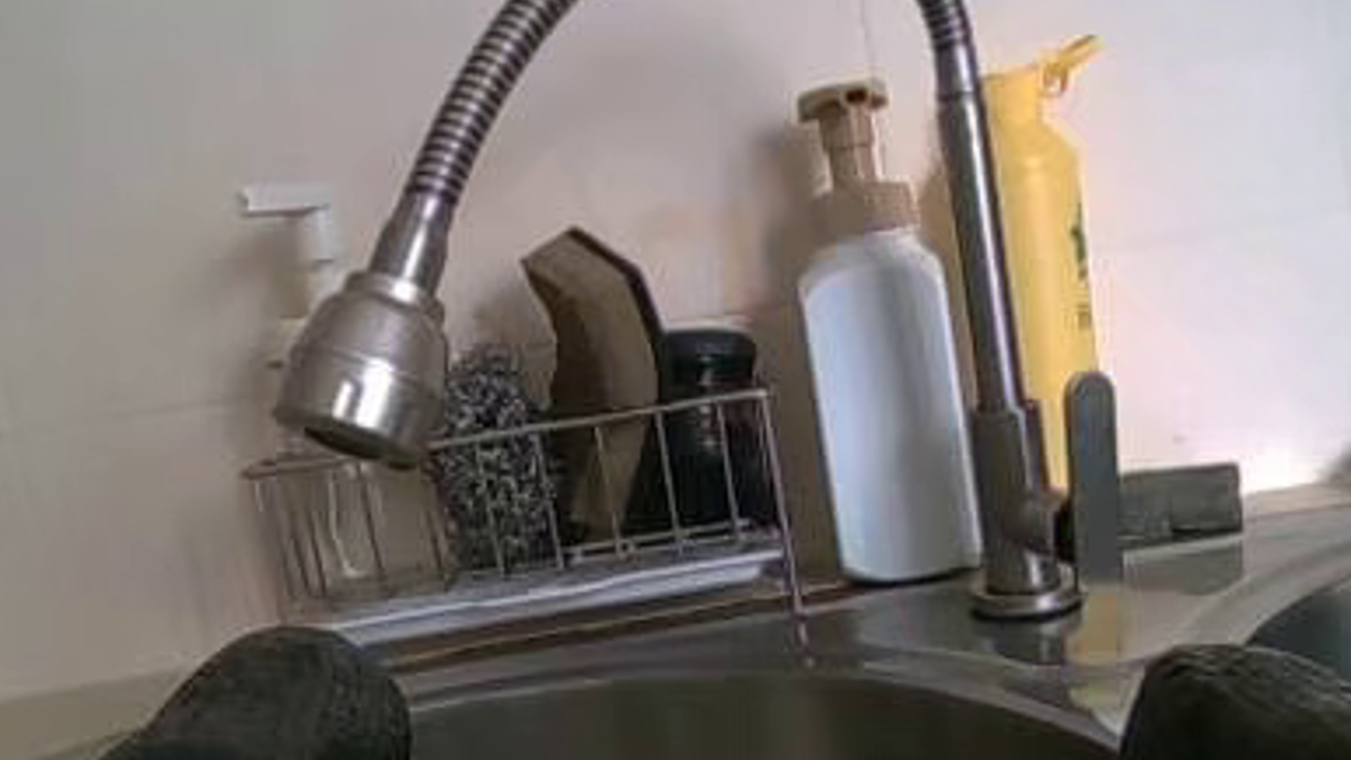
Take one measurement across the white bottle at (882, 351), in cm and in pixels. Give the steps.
Actual span ≈ 18.6 cm
Endpoints: (843, 84), (917, 579)
Apparent span = sqrt((917 - 843)^2 + (579 - 84)^2) = 501 px
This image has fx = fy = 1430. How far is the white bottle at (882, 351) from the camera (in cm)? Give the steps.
Distance from the camera = focal length * actual span / apparent span = 1430 * 18.6 / 501 = 53.1 cm
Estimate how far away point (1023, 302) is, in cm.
53.8
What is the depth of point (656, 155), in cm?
57.6
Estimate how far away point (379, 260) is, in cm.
35.7
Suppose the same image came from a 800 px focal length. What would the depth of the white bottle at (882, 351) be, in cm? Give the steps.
Distance from the camera = focal length * actual span / apparent span = 800 * 18.6 / 501 = 29.7 cm
